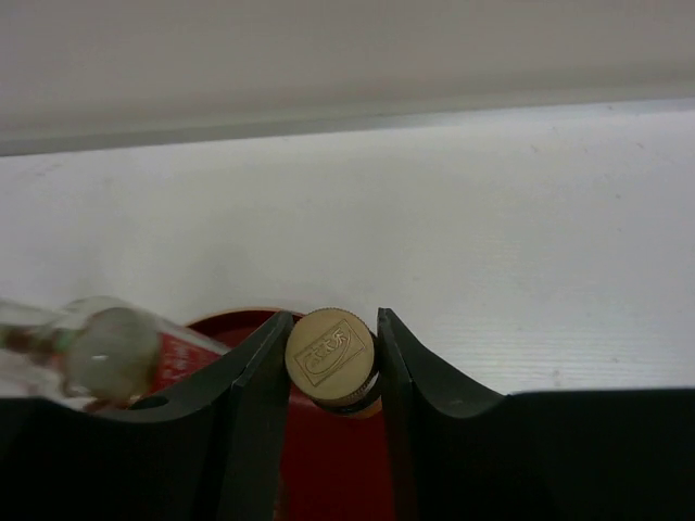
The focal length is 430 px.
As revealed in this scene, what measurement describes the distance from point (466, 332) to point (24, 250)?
477 mm

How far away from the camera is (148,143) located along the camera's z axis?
0.492 metres

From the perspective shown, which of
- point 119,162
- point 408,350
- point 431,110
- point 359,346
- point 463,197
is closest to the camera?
point 408,350

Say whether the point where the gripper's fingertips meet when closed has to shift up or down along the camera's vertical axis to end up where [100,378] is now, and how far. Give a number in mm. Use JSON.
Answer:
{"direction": "down", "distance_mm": 34}

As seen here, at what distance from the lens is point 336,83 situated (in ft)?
1.400

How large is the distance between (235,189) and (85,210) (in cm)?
18.0

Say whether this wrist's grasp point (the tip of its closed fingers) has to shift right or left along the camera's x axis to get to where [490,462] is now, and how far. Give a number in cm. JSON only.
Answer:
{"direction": "right", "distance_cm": 1.9}

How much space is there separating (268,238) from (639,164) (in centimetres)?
34.0

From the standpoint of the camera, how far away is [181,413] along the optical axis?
0.064 m

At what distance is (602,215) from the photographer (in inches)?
14.13

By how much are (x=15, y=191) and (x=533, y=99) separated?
1.945 feet

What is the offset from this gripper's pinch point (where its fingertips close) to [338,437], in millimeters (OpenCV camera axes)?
(-4, 115, 181)

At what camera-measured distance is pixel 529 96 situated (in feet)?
1.368

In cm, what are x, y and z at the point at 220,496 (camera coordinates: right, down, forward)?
(-2.1, 3.8, 6.8)

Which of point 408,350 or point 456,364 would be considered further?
point 456,364

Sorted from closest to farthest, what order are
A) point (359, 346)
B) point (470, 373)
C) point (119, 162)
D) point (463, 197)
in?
point (359, 346)
point (470, 373)
point (463, 197)
point (119, 162)

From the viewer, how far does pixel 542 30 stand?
35.0 centimetres

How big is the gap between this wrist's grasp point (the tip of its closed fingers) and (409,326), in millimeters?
216

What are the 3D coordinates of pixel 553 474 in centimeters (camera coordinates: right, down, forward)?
(1.5, 1.5, 3.0)

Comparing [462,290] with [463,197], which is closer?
[462,290]

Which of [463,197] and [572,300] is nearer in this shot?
[572,300]

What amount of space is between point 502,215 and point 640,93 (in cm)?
18.3

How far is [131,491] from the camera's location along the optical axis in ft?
0.157

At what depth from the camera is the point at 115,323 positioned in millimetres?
209

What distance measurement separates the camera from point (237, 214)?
43.0 cm

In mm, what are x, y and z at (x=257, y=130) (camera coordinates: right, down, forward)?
(-101, -147, 468)

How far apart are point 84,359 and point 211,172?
0.302 metres
